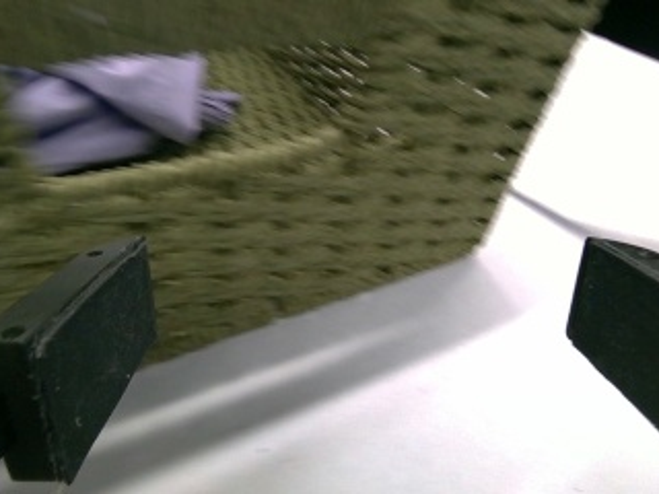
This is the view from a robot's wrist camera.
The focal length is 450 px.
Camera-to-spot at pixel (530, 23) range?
139 millimetres
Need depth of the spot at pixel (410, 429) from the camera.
151 millimetres
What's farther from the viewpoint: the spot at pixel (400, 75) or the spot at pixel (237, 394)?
The spot at pixel (237, 394)
